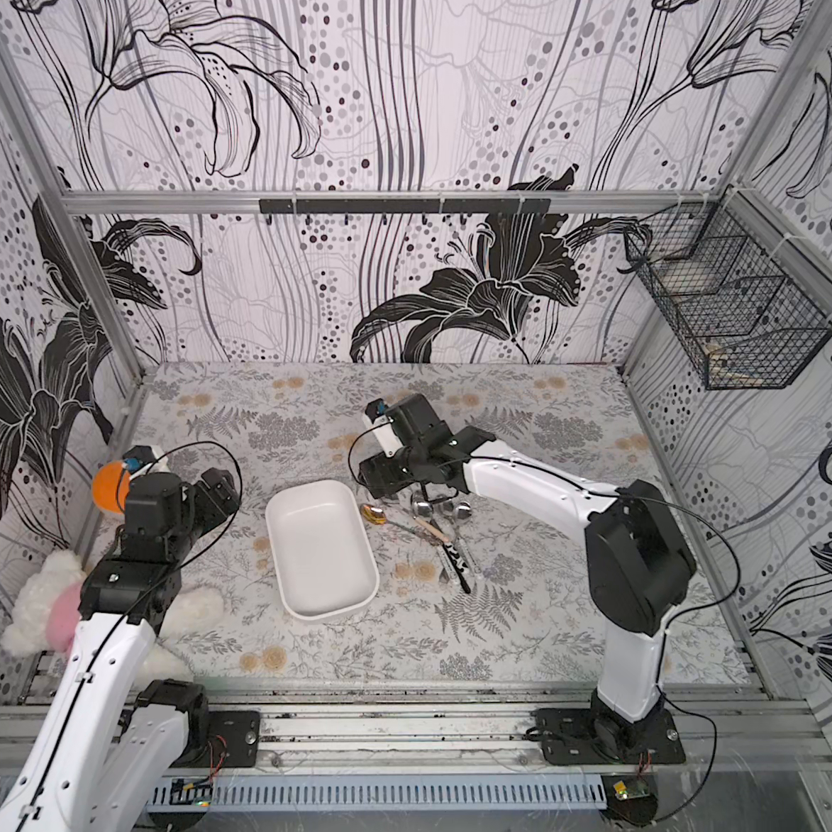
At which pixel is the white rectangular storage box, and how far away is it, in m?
(323, 550), 0.940 m
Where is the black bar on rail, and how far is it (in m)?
(267, 206), 0.925 m
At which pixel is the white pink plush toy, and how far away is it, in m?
(50, 605), 0.778 m
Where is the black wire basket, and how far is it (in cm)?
(733, 290), 91.1 cm
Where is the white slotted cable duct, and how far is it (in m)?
(496, 789), 0.716 m
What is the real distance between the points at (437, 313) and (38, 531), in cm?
89.0
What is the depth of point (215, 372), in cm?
124.2
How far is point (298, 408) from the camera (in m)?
1.164
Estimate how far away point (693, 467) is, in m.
1.055
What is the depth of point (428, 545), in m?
0.944
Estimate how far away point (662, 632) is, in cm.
55.7
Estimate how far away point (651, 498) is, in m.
0.516
